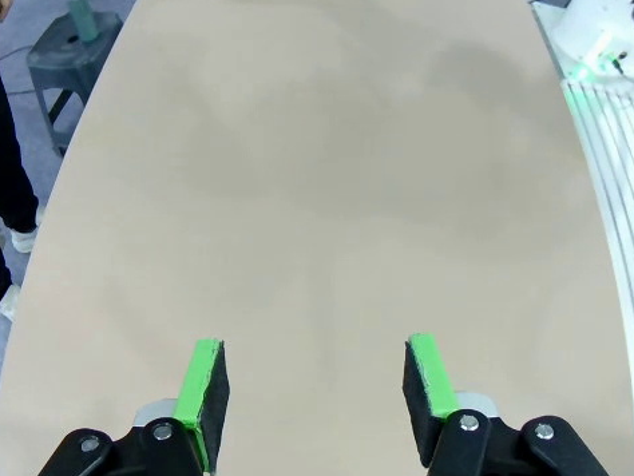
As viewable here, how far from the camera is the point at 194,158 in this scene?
487 millimetres

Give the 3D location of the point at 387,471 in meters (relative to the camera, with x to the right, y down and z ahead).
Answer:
(0.056, 0.187, 0.356)

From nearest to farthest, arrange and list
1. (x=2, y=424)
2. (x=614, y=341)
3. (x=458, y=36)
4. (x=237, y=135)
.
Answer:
(x=2, y=424) < (x=614, y=341) < (x=237, y=135) < (x=458, y=36)

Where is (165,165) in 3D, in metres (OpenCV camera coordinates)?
(-0.157, -0.075, 0.482)

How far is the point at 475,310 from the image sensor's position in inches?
16.71

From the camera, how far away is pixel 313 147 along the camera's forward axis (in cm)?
50.0

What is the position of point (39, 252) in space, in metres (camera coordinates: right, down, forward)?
(-0.275, 0.015, 0.429)

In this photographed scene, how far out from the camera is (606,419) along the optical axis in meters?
0.377

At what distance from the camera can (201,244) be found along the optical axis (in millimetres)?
442

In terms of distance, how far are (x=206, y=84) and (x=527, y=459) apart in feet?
1.739

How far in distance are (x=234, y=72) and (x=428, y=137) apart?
239 millimetres

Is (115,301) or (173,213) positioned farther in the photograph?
(173,213)

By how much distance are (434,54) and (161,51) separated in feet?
1.148

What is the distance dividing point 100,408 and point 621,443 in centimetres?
47.0

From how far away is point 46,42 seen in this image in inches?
48.55

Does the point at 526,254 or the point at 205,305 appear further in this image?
the point at 526,254

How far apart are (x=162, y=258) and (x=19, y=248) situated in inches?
46.69

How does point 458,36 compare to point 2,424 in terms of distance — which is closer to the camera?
point 2,424

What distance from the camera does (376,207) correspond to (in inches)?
18.51

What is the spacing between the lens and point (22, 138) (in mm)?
1585

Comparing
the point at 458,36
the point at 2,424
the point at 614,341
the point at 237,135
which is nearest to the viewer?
the point at 2,424

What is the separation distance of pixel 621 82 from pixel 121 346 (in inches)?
37.36

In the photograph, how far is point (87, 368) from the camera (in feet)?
1.249
